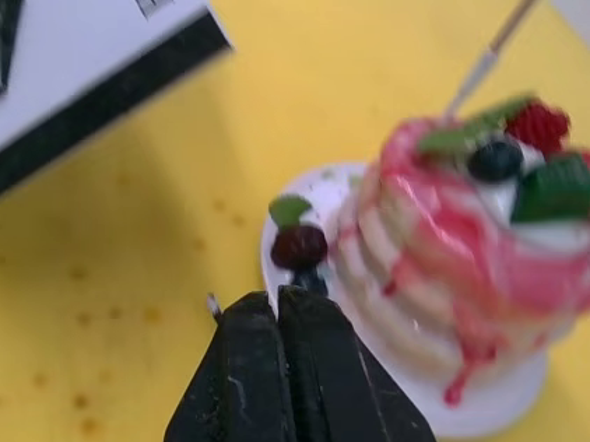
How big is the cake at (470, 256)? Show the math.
Real span ≈ 9.6 cm
Opposite edges: (397, 358), (569, 121)
Span in pixels = √((569 - 397)² + (358 - 121)²) = 293 px
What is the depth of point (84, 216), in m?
0.21
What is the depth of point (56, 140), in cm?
13.3
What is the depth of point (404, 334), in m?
0.19
